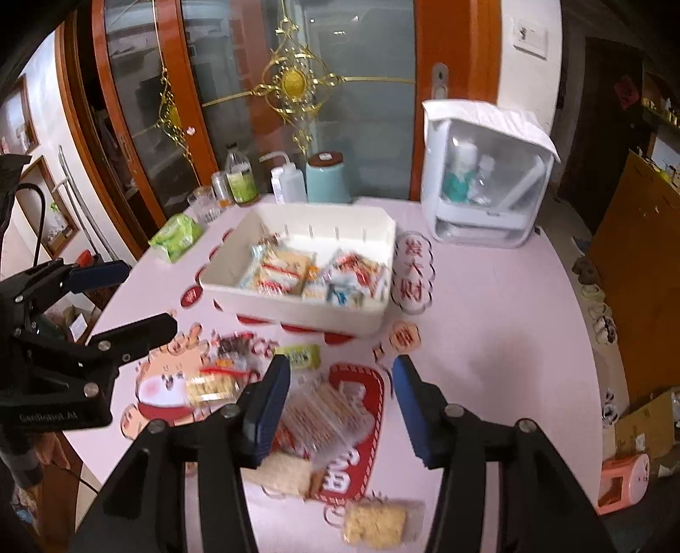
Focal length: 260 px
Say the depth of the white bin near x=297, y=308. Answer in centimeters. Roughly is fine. It's about 38 cm away.
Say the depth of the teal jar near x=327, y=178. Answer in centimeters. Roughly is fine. It's about 57 cm away.
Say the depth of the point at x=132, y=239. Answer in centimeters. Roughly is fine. It's about 108 cm away.
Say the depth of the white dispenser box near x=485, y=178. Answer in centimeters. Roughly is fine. It's about 41 cm away.
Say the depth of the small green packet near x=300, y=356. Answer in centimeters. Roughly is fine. It's about 38 cm away.
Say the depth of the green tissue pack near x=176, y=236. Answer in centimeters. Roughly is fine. It's about 58 cm away.
